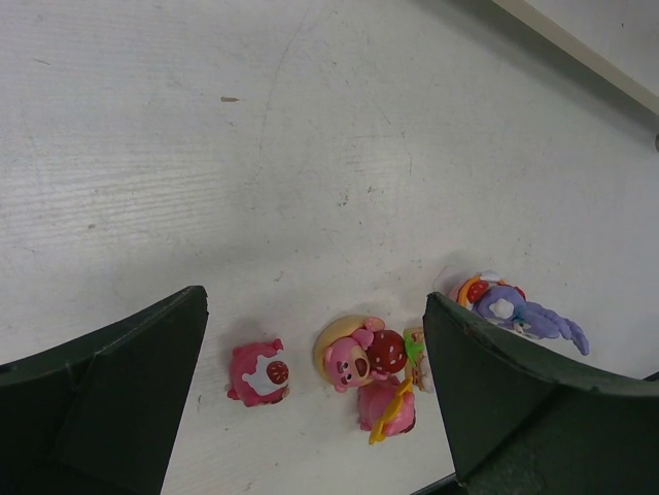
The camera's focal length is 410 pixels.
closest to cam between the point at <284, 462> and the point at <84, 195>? point at <84, 195>
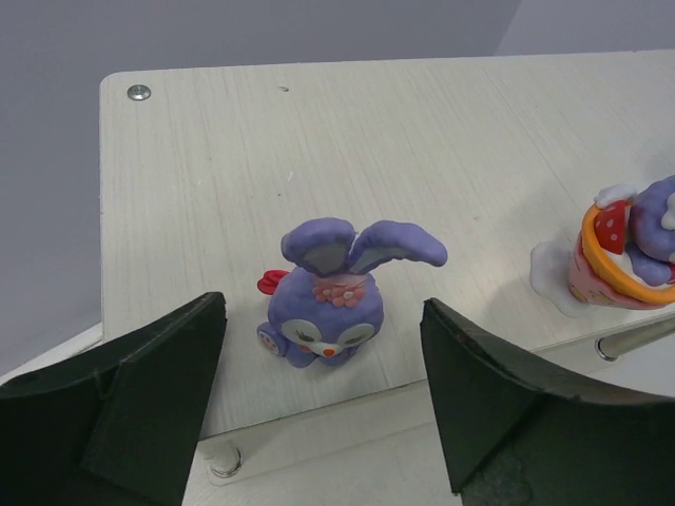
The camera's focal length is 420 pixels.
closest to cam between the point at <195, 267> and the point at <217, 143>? point at <195, 267>
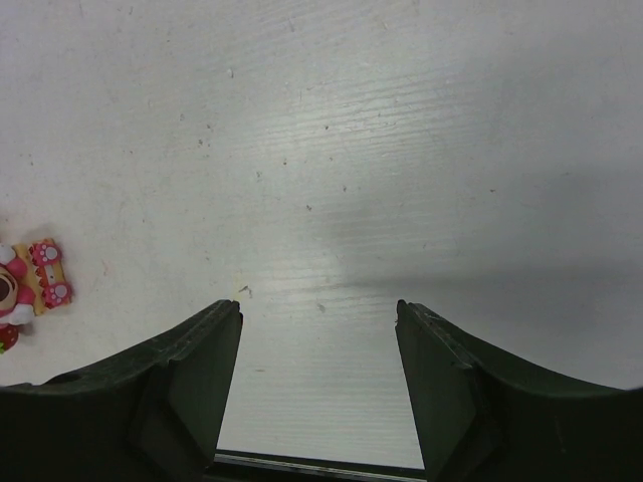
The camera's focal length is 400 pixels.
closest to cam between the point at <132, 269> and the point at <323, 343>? point at <323, 343>
